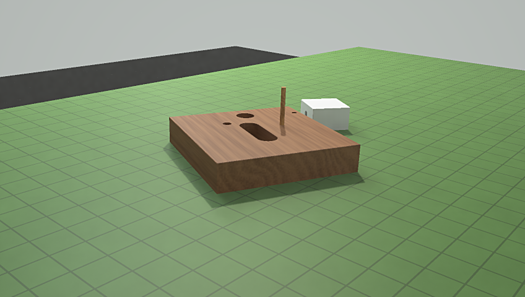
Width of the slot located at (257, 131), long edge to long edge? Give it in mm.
30
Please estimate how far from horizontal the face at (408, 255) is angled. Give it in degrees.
0
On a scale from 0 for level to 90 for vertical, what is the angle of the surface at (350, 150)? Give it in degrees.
90
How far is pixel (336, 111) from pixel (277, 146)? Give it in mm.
241
